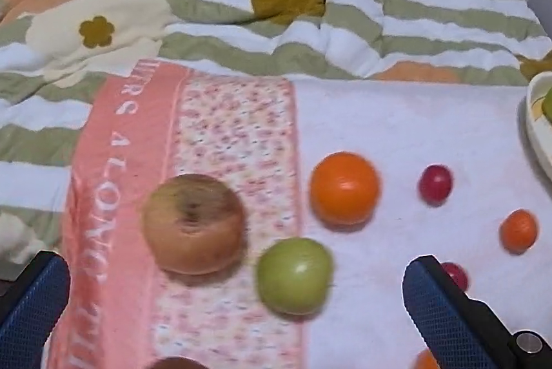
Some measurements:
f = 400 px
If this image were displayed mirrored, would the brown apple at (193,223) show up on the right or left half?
Right
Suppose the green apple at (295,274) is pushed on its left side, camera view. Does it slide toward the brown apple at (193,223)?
No
